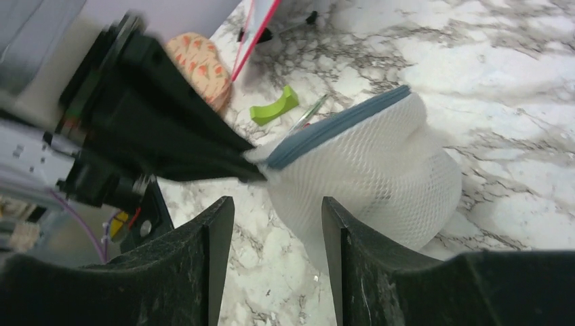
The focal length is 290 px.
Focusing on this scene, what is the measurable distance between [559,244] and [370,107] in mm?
195

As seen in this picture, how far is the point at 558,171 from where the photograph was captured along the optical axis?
0.25 metres

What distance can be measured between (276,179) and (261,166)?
0.56 inches

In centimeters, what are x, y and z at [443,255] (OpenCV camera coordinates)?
(14.1, 8.2, 26.7)

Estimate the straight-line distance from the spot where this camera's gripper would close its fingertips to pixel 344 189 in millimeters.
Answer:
58

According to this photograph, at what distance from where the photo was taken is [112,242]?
0.57 meters

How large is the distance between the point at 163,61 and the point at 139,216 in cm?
47.3

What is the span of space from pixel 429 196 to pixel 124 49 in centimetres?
20.9

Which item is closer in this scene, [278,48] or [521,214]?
[521,214]

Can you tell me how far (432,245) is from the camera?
0.28m

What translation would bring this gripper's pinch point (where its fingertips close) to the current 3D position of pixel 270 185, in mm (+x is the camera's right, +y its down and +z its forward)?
(-7, -3, 74)

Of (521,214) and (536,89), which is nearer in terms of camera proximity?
(521,214)

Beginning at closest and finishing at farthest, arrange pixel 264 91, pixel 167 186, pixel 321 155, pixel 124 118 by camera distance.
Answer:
pixel 124 118, pixel 321 155, pixel 264 91, pixel 167 186

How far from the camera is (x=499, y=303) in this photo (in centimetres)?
3.1

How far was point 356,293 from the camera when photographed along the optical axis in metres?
0.08

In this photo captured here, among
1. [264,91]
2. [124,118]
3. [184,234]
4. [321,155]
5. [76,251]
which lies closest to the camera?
[184,234]

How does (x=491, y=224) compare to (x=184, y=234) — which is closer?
(x=184, y=234)

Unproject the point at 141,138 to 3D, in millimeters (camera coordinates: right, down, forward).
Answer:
(-79, -14, 156)

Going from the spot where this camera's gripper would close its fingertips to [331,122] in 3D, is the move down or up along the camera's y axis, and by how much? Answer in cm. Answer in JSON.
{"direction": "up", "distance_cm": 4.4}

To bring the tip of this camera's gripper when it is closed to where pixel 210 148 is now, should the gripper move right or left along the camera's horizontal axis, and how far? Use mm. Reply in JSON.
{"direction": "left", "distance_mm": 45}

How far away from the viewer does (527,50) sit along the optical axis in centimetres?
30.0

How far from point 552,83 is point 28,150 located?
641 mm

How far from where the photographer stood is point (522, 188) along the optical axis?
10.05 inches

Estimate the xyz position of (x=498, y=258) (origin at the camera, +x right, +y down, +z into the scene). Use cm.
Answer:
(2.4, 1.1, 3.4)

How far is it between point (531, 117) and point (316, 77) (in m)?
0.28

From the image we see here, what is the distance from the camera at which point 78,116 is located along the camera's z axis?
0.451ft

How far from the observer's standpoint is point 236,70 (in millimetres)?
497
